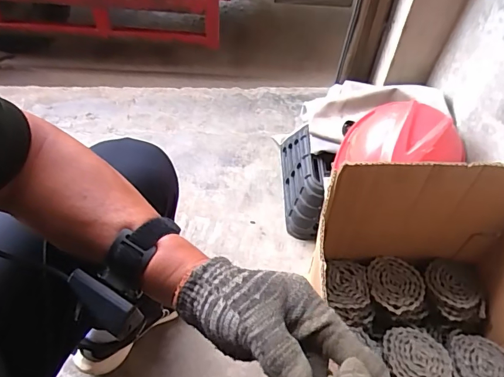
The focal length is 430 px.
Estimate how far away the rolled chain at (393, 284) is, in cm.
74.4
